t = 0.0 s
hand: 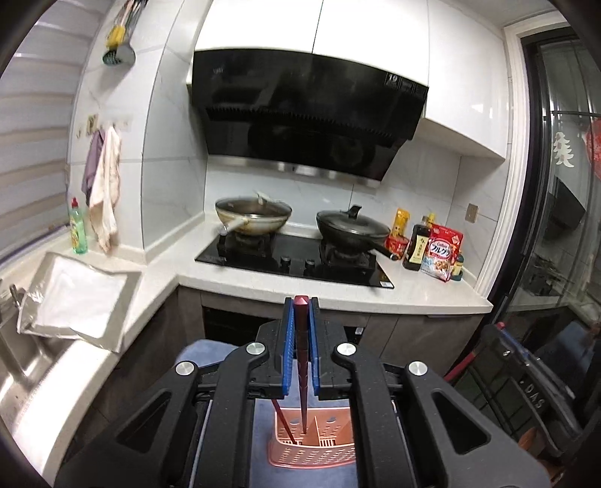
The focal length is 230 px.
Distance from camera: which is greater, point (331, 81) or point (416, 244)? point (416, 244)
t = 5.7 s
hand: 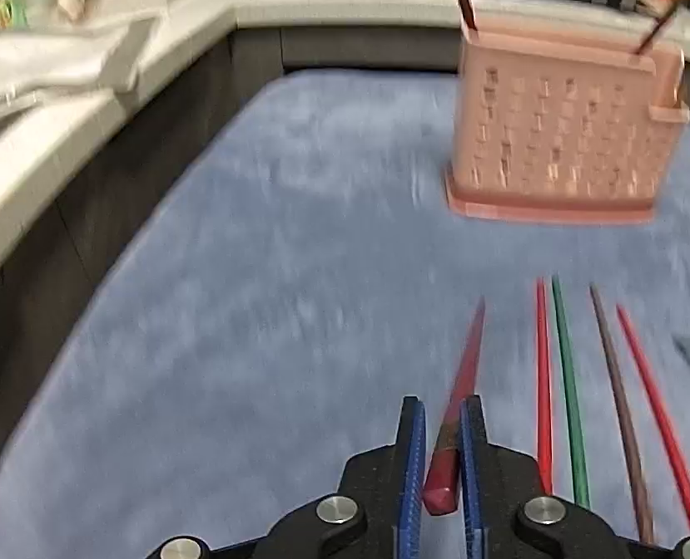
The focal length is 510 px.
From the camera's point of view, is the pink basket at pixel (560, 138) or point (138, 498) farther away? the pink basket at pixel (560, 138)
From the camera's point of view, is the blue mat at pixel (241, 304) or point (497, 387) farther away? the blue mat at pixel (241, 304)
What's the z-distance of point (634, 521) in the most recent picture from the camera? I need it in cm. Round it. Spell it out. twenty-one centimetres
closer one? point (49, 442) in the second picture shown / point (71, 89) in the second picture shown point (49, 442) in the second picture shown
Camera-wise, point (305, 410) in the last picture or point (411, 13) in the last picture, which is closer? point (305, 410) in the last picture
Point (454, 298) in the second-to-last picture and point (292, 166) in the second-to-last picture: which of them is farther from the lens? point (292, 166) in the second-to-last picture
